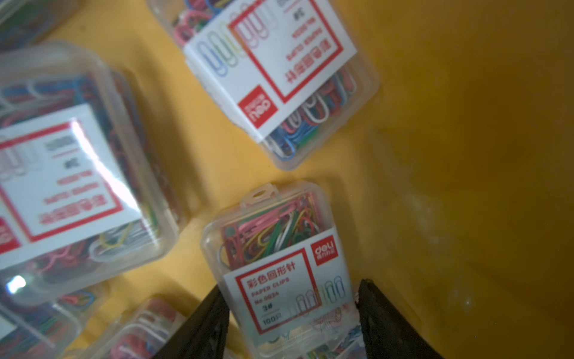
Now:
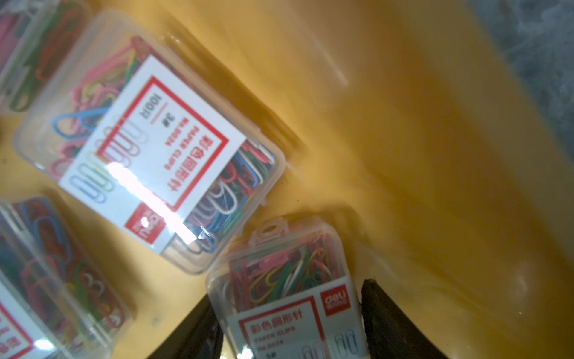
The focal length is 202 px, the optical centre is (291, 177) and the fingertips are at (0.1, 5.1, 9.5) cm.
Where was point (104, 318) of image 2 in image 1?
[171, 209]
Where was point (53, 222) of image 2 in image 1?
[131, 103]
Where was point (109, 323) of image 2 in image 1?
[175, 215]
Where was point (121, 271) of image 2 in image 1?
[185, 170]
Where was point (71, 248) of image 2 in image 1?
[144, 134]
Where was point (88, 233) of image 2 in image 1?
[158, 126]
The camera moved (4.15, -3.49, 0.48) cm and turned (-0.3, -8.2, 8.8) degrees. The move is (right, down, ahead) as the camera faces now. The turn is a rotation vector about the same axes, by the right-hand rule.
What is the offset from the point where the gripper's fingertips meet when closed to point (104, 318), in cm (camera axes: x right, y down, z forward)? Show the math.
Match in image 1: (171, 209)
Lens distortion: small
Corrected for the turn = (171, 209) rotated by (0.3, 8.2, -8.8) degrees = (213, 220)
Shift in x = 213 - 104 = 109 px
Pixels from centre = 213 - 291 = -78 px
Depth = (focal length * move right - pixels from centre * move ahead) / shift = (202 * 4.15 - (-78) * 0.48) / 109 = (838.3 - (-37.44)) / 109 = 875.74 / 109 = 8.0 cm
Right of the camera ≈ -7.5 cm
Down from the camera ≈ 5.2 cm
Offset = (right, down, depth) - fingertips = (-7.5, 5.2, 8.0) - (0.1, 5.1, 9.5) = (-7.6, 0.1, -1.5) cm
Between the fingers? no
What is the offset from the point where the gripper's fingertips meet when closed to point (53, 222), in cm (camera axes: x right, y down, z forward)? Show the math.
Match in image 1: (131, 103)
Lens distortion: small
Corrected for the turn = (131, 103) rotated by (0.3, 8.2, -8.8) degrees = (165, 130)
Shift in x = 165 - 53 = 112 px
Pixels from centre = 165 - 291 = -126 px
Depth = (focal length * move right - pixels from centre * move ahead) / shift = (202 * 4.15 - (-126) * 0.48) / 112 = (838.3 - (-60.48)) / 112 = 898.78 / 112 = 8.0 cm
Right of the camera = (x - centre x) * depth / focal length = (53 - 291) * 8.0 / 202 = -9.4 cm
Down from the camera = (y - centre y) * depth / focal length = (222 - 177) * 8.0 / 202 = 1.8 cm
Offset = (right, down, depth) - fingertips = (-9.4, 1.8, 8.0) - (0.1, 5.1, 9.5) = (-9.5, -3.3, -1.5) cm
Between the fingers? no
